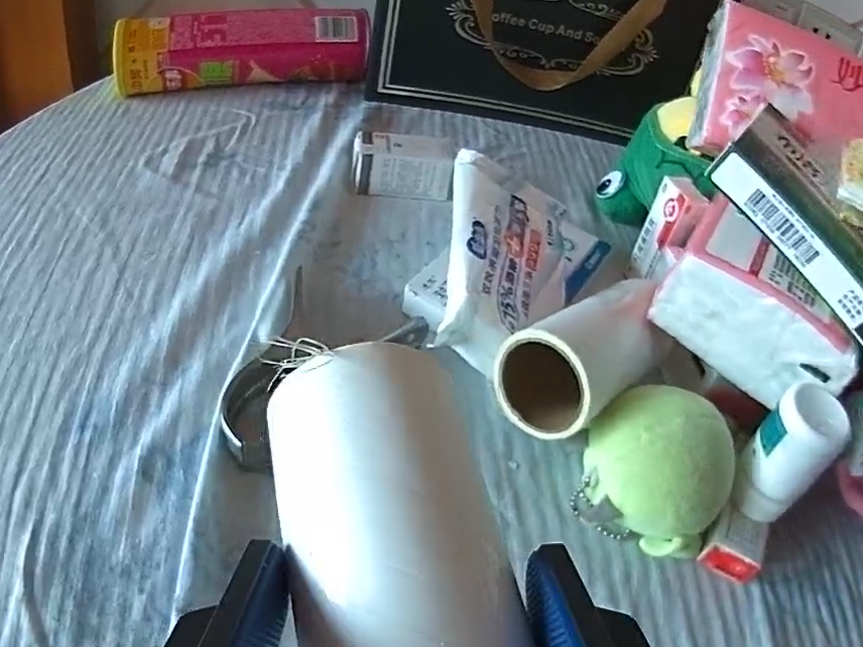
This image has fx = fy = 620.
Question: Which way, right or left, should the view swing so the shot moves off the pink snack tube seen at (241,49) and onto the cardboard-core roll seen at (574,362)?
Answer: right

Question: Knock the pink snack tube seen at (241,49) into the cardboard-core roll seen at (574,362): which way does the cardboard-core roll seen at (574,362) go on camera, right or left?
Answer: right

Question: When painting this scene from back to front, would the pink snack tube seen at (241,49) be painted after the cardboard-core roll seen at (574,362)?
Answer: no

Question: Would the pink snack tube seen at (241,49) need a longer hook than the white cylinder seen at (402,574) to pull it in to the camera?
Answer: yes

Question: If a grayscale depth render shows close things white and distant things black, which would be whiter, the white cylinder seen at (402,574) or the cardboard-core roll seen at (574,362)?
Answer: the white cylinder

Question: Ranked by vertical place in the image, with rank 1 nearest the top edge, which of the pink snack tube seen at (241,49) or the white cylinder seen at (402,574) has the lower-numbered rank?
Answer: the pink snack tube

